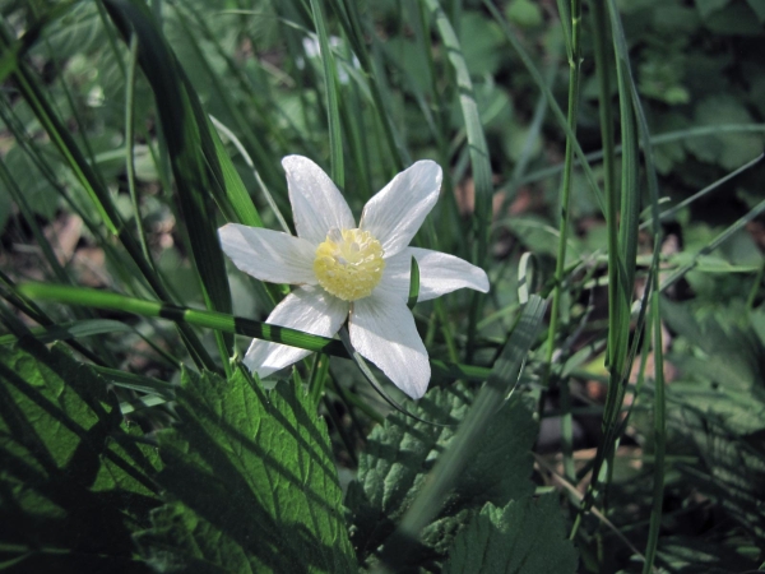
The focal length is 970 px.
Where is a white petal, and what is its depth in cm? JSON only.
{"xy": [430, 274], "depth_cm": 15.8}
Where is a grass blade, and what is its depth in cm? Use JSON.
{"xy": [219, 322], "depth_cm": 13.9}
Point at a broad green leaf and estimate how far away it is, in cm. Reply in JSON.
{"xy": [420, 453], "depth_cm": 16.5}
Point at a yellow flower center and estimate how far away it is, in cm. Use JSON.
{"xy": [349, 263], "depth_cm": 15.7}
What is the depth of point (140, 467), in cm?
14.7
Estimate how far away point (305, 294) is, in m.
0.157
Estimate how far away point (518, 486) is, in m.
0.163
